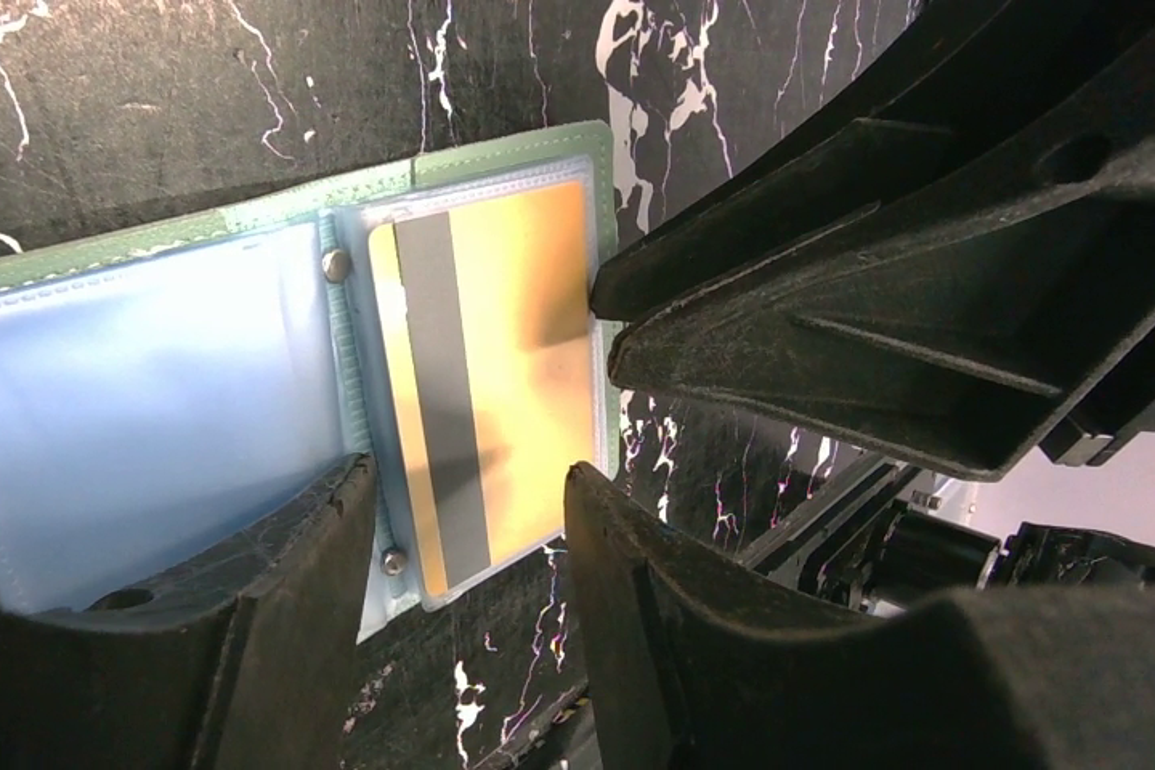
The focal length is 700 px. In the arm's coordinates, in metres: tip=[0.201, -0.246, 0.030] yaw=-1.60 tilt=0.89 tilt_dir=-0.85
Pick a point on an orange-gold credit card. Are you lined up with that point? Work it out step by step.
Orange-gold credit card: at (477, 265)
Where the gripper would land if it went straight down: (453, 468)
Error right in the picture ≈ 0.005 m
Error up in the picture ≈ 0.043 m
Picture right, in the arm's axes = (cos(yaw), sin(yaw)) = (cos(-1.60), sin(-1.60)) = (-0.029, -1.000)
Picture up, in the arm's axes = (-sin(yaw), cos(yaw)) = (1.000, -0.029)
Move = error right × picture right + error up × picture up = 0.005 × (-0.029, -1.000) + 0.043 × (1.000, -0.029) = (0.043, -0.006) m
New position = tip + move = (0.201, -0.246) + (0.043, -0.006) = (0.244, -0.252) m
Length of the move = √(0.043² + (-0.006)²) = 0.043 m
Lined up (within 0.02 m)? 0.043 ≥ 0.02, so no
